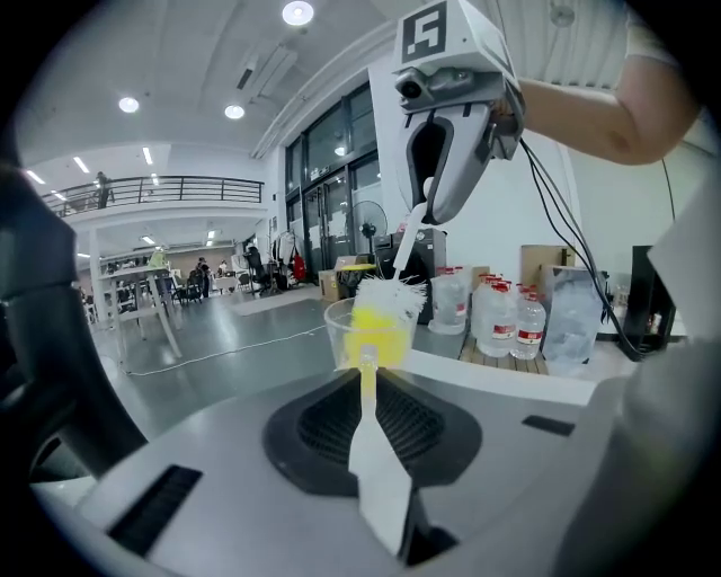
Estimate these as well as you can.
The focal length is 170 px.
[INFO] camera depth of the spot at <439, 201> (cm): 11
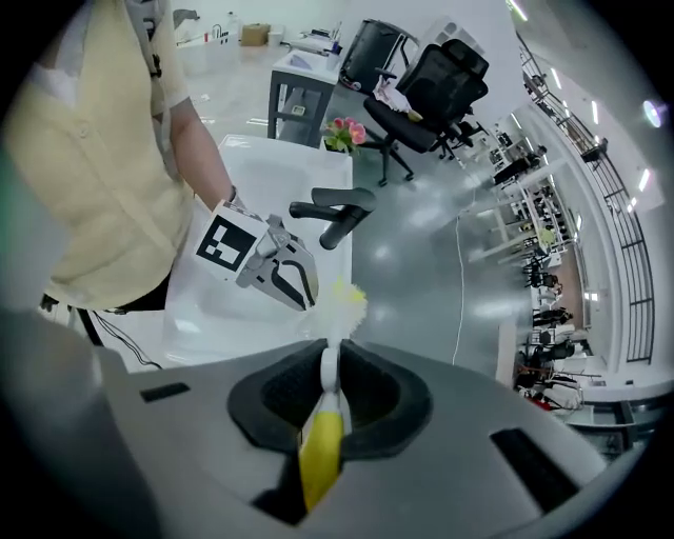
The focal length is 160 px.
[INFO] camera depth of the spot at <388, 292> (cm): 100
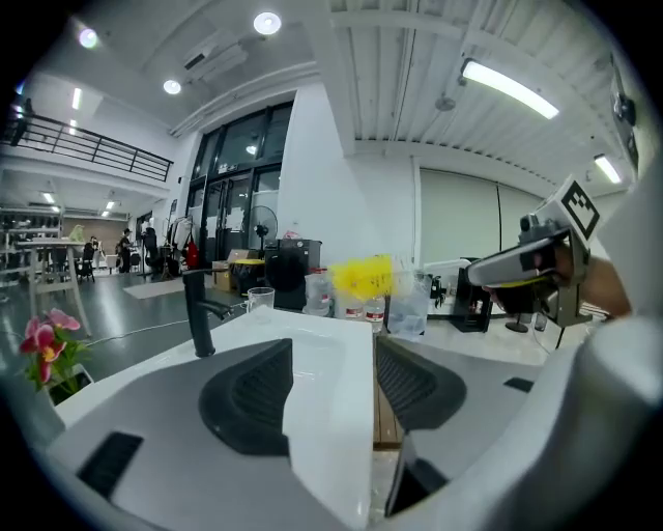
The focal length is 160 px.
[INFO] camera depth of the spot at <346, 170> (cm): 238
